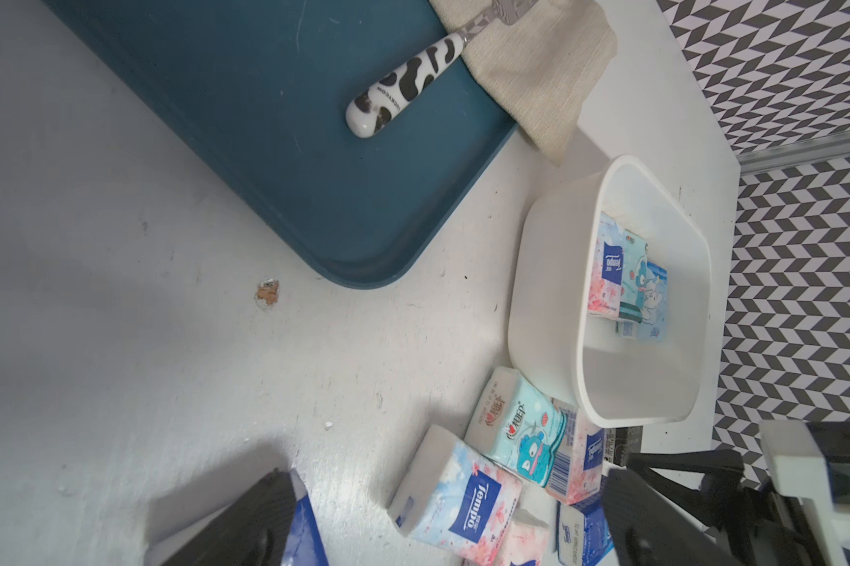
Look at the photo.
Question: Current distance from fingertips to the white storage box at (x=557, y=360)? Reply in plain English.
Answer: 0.137 m from the fingertips.

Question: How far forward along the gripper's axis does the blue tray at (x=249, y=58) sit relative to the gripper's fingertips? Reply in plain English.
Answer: Something like 0.097 m.

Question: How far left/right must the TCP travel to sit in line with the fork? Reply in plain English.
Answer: Close to 0.020 m to the left.

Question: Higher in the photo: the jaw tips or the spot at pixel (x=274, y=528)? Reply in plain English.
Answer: The jaw tips are higher in the photo.

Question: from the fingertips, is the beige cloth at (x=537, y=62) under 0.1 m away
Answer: no

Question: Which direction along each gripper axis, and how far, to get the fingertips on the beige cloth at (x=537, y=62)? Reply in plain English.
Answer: The hand-frame displacement from the fingertips to the beige cloth at (x=537, y=62) is 0.073 m to the right, 0.114 m up and 0.196 m forward.

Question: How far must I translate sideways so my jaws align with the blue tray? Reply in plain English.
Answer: I'd say 0.072 m to the left.

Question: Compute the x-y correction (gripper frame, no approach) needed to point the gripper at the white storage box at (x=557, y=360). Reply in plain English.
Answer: The sideways and vertical offset from the gripper's axis to the white storage box at (x=557, y=360) is 0.081 m to the right and 0.042 m down.

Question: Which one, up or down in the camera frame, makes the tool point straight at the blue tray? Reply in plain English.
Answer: It has to go up to point at the blue tray.

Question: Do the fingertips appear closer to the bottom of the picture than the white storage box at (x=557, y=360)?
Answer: Yes.

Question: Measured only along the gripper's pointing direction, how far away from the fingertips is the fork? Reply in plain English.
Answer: That'd be 0.115 m.

